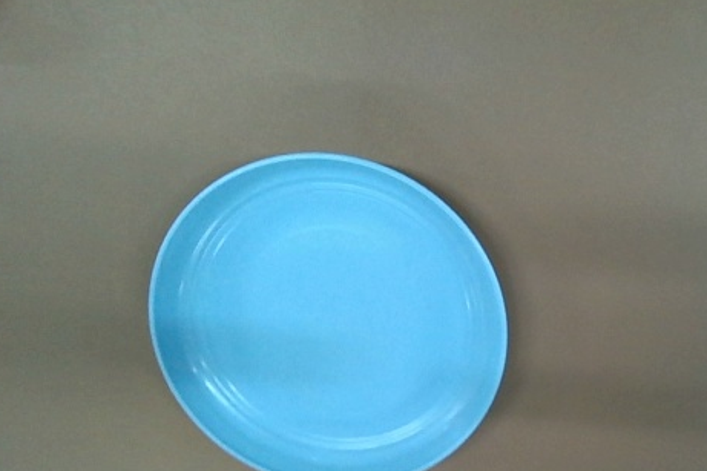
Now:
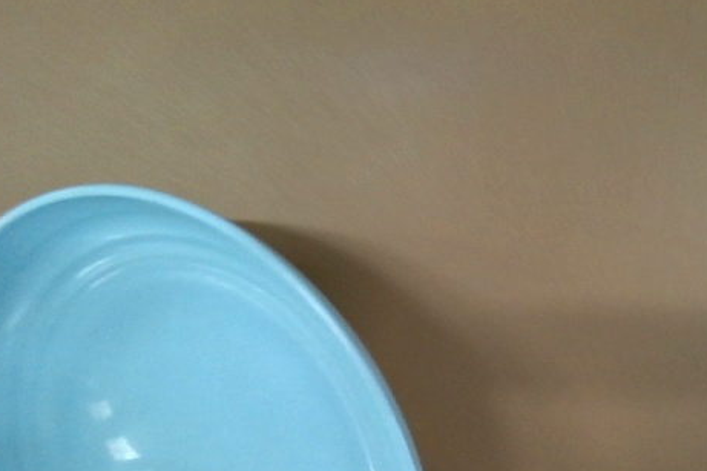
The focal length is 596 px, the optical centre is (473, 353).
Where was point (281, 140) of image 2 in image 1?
[363, 90]
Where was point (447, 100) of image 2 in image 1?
[472, 66]
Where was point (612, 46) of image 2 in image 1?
[578, 33]
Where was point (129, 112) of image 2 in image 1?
[261, 69]
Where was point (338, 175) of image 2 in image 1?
[401, 115]
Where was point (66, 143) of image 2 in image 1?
[217, 90]
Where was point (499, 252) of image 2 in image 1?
[504, 167]
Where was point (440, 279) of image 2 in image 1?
[466, 184]
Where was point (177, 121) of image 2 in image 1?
[293, 76]
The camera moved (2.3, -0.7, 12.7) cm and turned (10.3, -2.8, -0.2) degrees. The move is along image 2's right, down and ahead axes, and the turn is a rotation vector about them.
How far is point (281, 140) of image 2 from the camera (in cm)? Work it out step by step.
Same point in image 1: (363, 90)
Lens distortion: small
Corrected for the turn = (363, 90) rotated by (-10.3, 2.8, 0.2) degrees = (399, 211)
Disparity in x = 399 - 281 = 118 px
Pixels from centre = 399 - 473 = -74 px
Depth = (focal length * move right - pixels from centre * move ahead) / disparity = (596 * 2.3 - (-74) * 12.7) / 118 = (1370.8 - (-939.8)) / 118 = 2310.6 / 118 = 19.6 cm
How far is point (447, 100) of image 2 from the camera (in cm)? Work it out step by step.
Same point in image 1: (472, 66)
Lens distortion: small
Corrected for the turn = (472, 66) rotated by (-10.3, 2.8, 0.2) degrees = (501, 189)
Disparity in y = 189 - 100 = 89 px
Pixels from centre = 189 - 353 = -164 px
Depth = (focal length * move down - pixels from centre * move ahead) / disparity = (596 * (-0.7) - (-164) * 12.7) / 89 = (-417.2 - (-2082.8)) / 89 = 1665.6 / 89 = 18.7 cm
